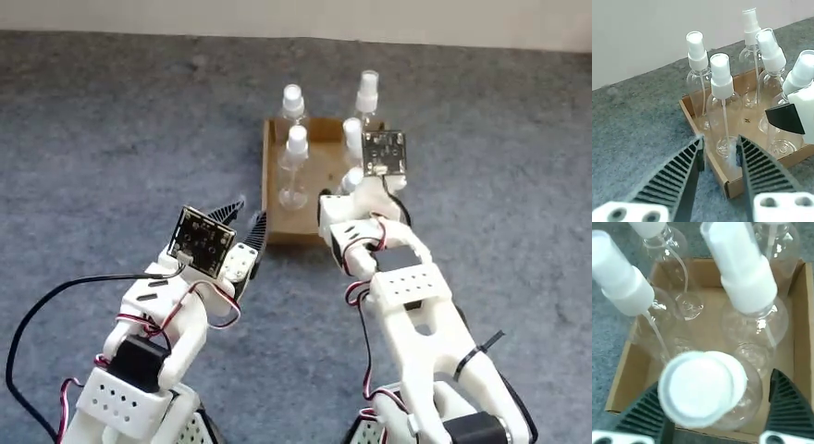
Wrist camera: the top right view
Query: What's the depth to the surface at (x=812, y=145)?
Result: Roughly 23.1 centimeters.
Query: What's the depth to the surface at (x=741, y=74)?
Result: Roughly 31.4 centimeters.
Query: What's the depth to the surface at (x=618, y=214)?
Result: Roughly 7.4 centimeters.
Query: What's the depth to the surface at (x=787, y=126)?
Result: Roughly 16.0 centimeters.
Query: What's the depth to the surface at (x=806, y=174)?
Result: Roughly 24.0 centimeters.
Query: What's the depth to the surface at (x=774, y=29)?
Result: Roughly 51.0 centimeters.
